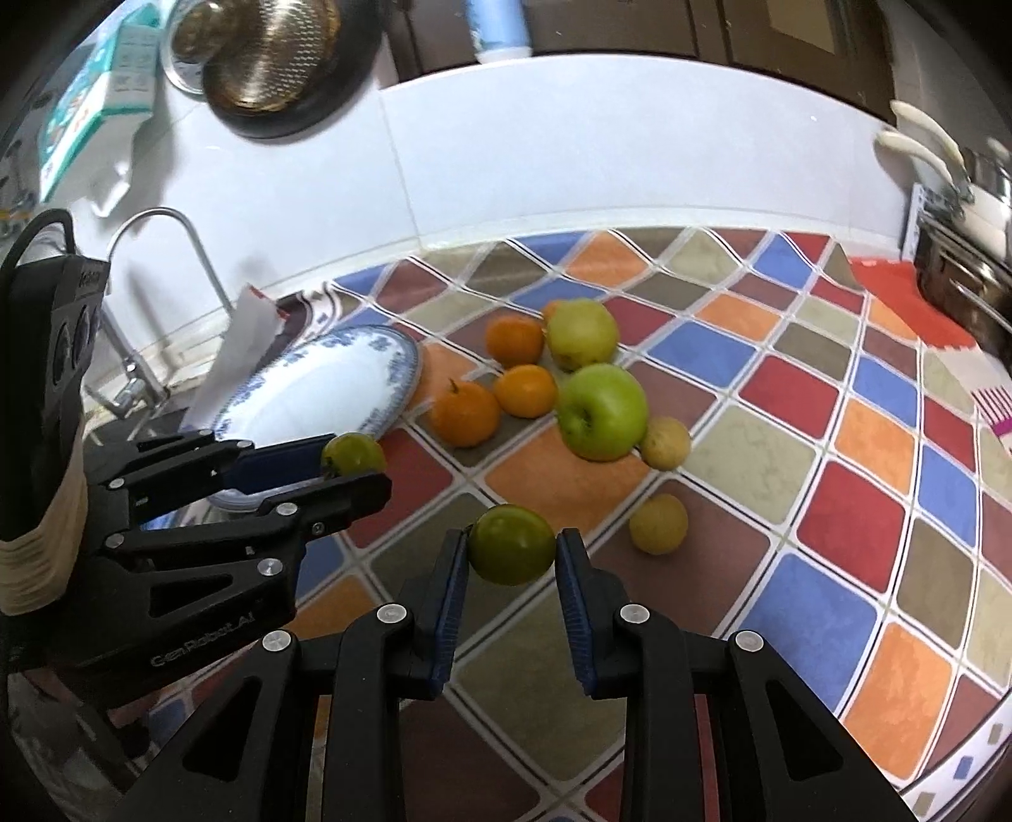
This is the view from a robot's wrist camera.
What are the coordinates, in cm, of the green apple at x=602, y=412 in a camera-centered frame with axes x right, y down, z forward? (4.3, -1.1, 18.3)
